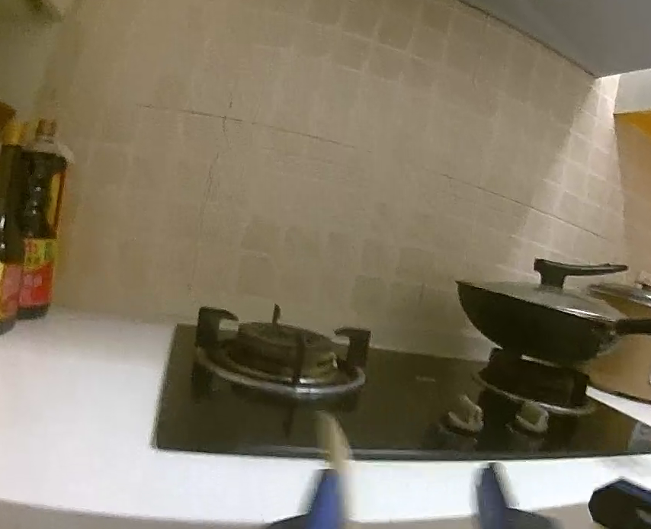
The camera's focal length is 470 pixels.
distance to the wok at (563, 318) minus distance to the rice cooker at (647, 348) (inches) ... -8.7
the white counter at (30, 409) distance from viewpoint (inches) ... 13.1
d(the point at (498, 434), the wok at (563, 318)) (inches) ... 8.2
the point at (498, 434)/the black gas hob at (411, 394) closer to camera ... point at (498, 434)
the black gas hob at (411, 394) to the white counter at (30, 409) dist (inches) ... 17.0
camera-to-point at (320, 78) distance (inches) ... 32.2
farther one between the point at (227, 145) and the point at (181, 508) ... point at (227, 145)
